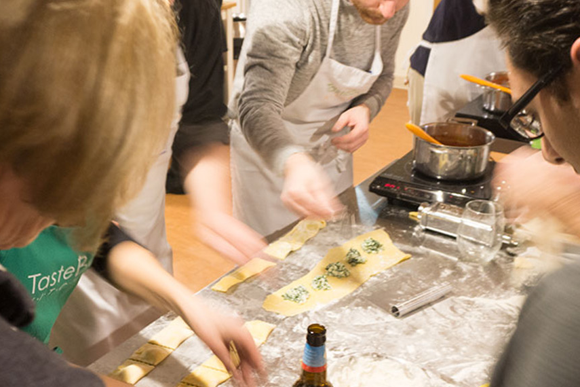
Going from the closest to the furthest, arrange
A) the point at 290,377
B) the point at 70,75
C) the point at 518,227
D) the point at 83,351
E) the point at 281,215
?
1. the point at 70,75
2. the point at 290,377
3. the point at 83,351
4. the point at 518,227
5. the point at 281,215

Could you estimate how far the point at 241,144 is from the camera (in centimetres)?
265

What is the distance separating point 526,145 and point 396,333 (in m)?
1.38

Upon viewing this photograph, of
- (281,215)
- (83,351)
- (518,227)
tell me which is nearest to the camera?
(83,351)

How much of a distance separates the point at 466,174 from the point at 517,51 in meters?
1.23

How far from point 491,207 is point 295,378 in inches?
34.1

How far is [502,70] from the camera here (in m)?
3.16

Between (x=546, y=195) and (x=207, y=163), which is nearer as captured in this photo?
(x=546, y=195)

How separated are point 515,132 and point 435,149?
2.10ft

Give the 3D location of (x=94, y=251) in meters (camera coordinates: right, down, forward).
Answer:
(-0.28, 0.08, 0.88)

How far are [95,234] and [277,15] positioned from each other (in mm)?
1651

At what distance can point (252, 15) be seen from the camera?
234cm

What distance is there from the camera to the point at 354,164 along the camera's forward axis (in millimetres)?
4866

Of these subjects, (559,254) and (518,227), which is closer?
(559,254)

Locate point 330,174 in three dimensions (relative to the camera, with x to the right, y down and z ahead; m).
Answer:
(0.16, -0.08, 2.69)

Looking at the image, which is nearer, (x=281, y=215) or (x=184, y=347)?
(x=184, y=347)

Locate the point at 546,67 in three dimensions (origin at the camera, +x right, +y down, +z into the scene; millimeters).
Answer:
(334, -166, 902)

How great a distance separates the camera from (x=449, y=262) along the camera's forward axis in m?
1.83

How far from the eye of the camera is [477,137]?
7.34ft

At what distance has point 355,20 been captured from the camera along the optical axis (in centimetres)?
242

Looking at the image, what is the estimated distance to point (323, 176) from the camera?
1959 mm

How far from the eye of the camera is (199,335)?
1.28 metres

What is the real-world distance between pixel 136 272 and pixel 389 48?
167 cm
